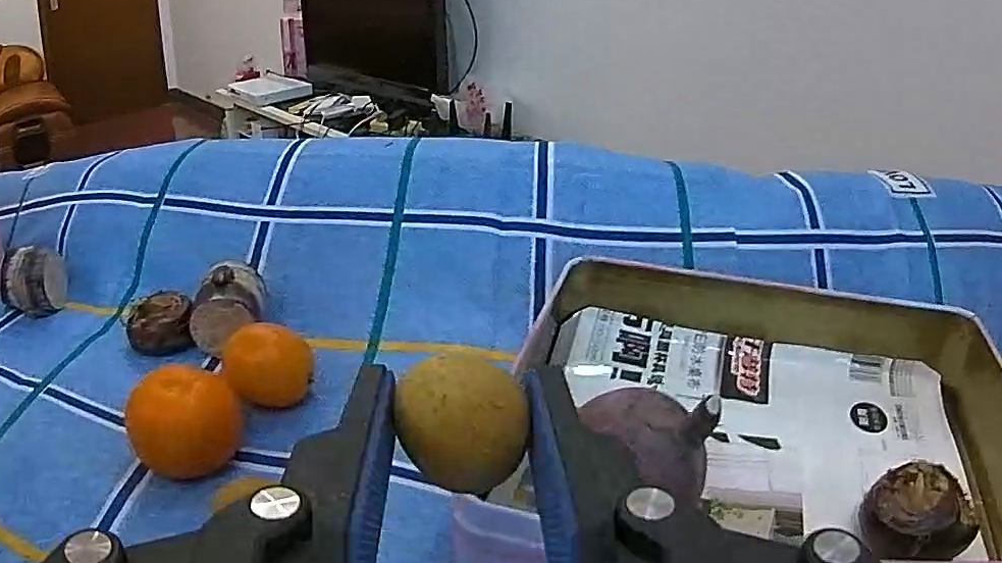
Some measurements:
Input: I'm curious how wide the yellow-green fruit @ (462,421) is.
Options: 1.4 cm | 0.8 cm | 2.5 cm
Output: 2.5 cm
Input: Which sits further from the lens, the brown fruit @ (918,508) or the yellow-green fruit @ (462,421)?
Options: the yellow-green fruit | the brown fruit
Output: the brown fruit
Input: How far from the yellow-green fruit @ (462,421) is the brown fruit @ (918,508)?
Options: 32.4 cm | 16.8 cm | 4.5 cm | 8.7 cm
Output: 16.8 cm
